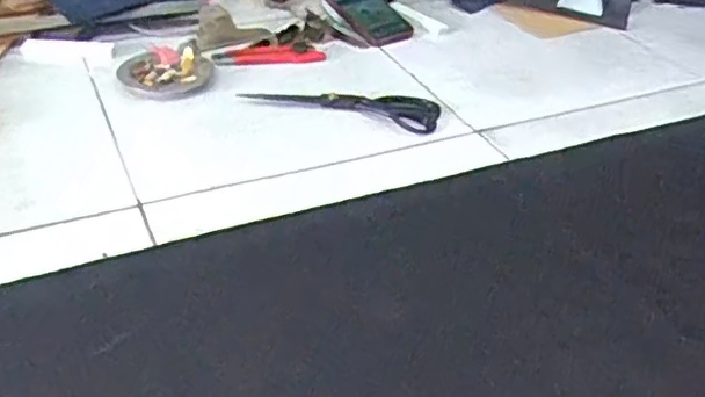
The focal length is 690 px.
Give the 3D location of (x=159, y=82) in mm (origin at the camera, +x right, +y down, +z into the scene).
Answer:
(-236, -141, 847)

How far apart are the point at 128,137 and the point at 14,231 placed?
199 mm

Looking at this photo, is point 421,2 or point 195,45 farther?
point 421,2

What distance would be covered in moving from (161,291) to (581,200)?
465 mm

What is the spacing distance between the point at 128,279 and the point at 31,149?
0.24m

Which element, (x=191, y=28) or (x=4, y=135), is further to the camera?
(x=191, y=28)

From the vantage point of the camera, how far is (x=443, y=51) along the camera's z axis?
3.315 feet

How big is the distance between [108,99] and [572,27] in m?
0.69

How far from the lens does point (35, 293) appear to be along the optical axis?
1.854ft

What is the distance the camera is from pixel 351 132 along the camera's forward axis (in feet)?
2.67

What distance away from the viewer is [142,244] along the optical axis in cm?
62.9

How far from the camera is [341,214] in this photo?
67.6 cm

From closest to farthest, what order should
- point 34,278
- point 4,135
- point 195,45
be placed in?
point 34,278, point 4,135, point 195,45

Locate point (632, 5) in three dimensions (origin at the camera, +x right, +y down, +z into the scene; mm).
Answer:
(465, -321, 1150)

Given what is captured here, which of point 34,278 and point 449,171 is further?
point 449,171

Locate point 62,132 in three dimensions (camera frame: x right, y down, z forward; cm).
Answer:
(-31.7, -7.1, 75.5)

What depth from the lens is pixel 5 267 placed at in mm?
591

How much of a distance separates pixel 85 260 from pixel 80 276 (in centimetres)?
3.6

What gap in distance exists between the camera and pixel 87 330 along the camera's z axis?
527mm

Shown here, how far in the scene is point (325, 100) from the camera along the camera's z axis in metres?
0.82

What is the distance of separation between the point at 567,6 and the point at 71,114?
0.81 m

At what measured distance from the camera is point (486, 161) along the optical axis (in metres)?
0.80

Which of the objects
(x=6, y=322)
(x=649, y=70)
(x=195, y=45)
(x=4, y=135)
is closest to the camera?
(x=6, y=322)
